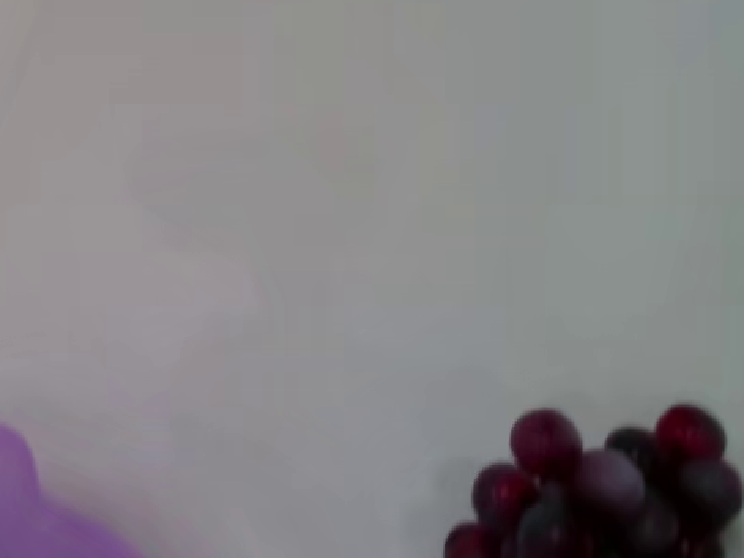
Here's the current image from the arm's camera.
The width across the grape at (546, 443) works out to 18 mm.
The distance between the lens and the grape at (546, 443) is 257 mm.
